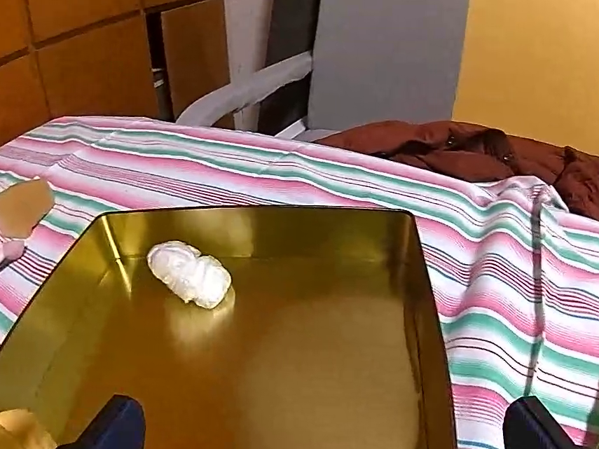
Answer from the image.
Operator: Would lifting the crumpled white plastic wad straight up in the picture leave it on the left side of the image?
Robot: yes
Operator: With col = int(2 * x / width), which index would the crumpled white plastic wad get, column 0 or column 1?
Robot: column 0
